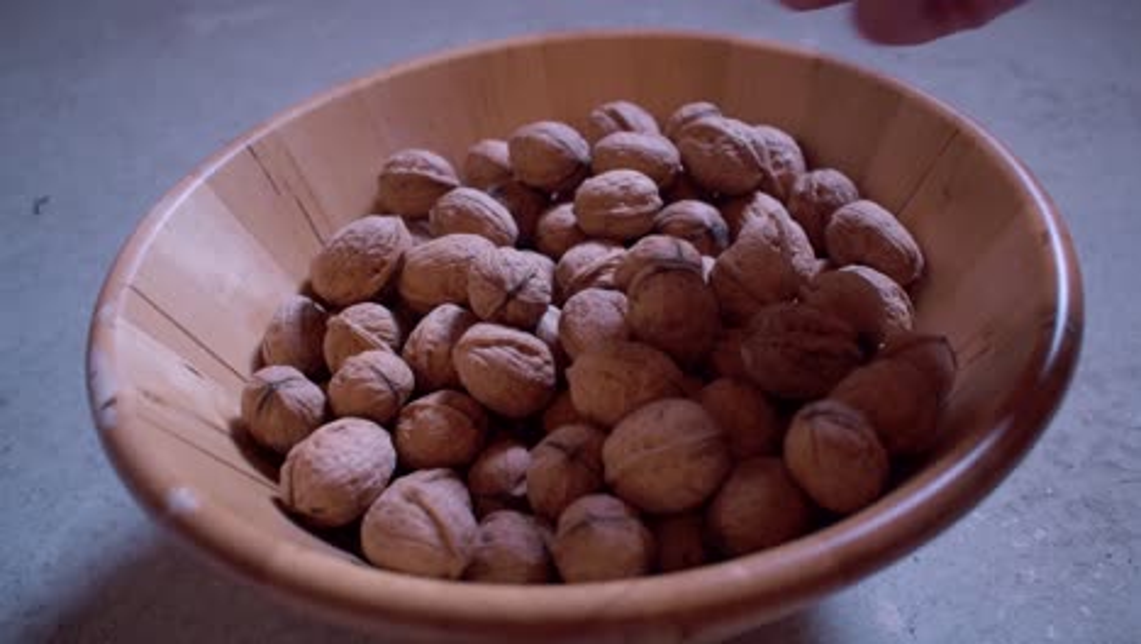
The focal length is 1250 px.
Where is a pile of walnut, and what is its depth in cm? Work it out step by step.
Position in the image: (598, 354)
Endpoints: (242, 403), (910, 311)
Size in pixels = √((910 - 242)² + (403 - 311)²) = 674 px
True size ≈ 24.7 cm
Depth = focal length × true size / size in pixels = 1250 × 24.7 / 674 = 45.8 cm
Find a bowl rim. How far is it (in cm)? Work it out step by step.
Position in the image: (644, 593)
Endpoints: (118, 462), (1054, 411)
Size in pixels = √((1054 - 118)² + (462 - 411)²) = 937 px
True size ≈ 25.2 cm
Depth = focal length × true size / size in pixels = 1250 × 25.2 / 937 = 33.6 cm
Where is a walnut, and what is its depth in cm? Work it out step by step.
Position in the image: (666, 457)
Endpoints: (605, 469), (725, 445)
Size in pixels = √((725 - 605)² + (469 - 445)²) = 122 px
True size ≈ 4.0 cm
Depth = focal length × true size / size in pixels = 1250 × 4.0 / 122 = 41.0 cm
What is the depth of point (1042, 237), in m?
0.414
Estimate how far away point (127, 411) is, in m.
0.384
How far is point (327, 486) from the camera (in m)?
0.415
